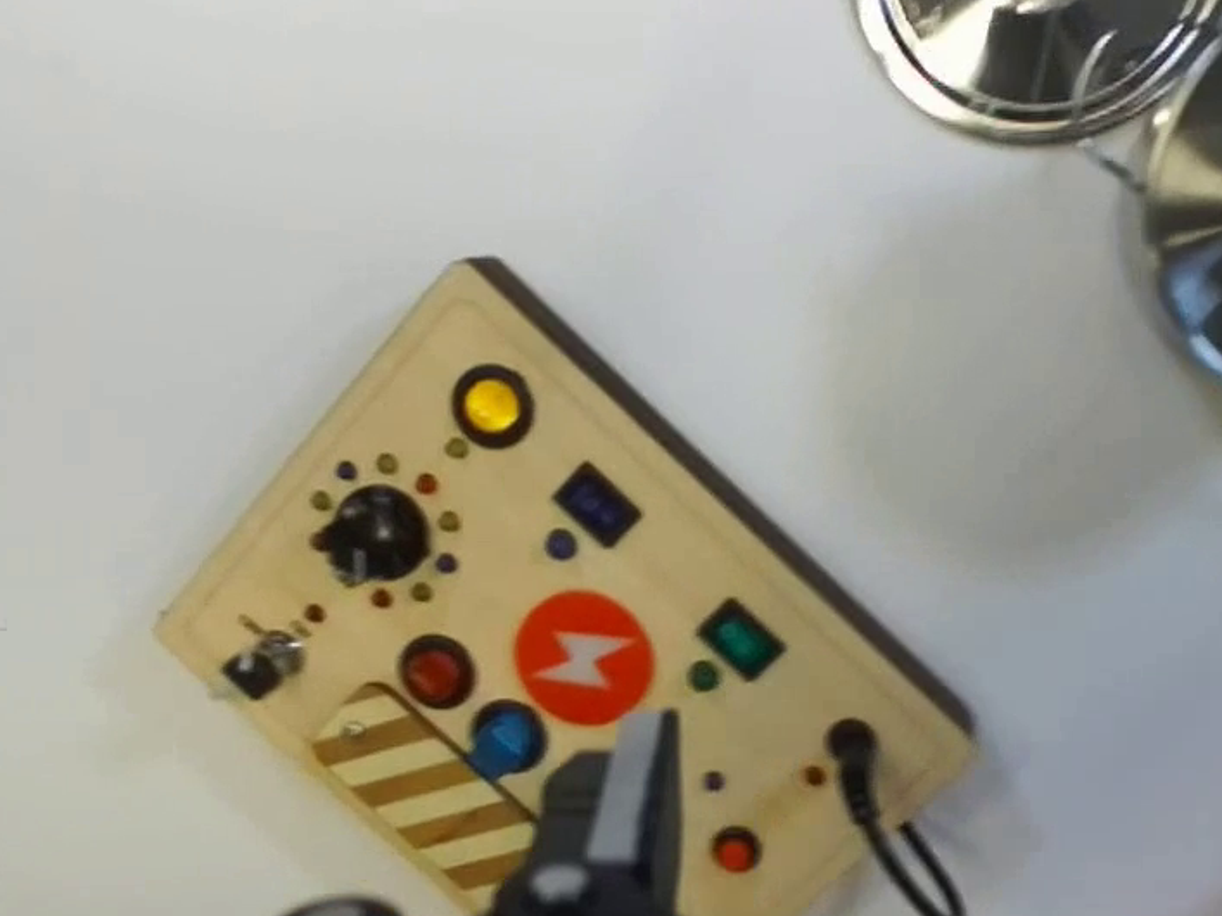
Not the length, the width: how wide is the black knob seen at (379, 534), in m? 0.031
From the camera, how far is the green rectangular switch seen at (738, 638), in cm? 34.7
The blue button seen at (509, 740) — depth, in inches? 14.1
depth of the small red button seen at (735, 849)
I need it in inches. 14.3
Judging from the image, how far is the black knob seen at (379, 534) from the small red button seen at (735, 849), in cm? 13.3
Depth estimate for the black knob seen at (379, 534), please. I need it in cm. 34.9
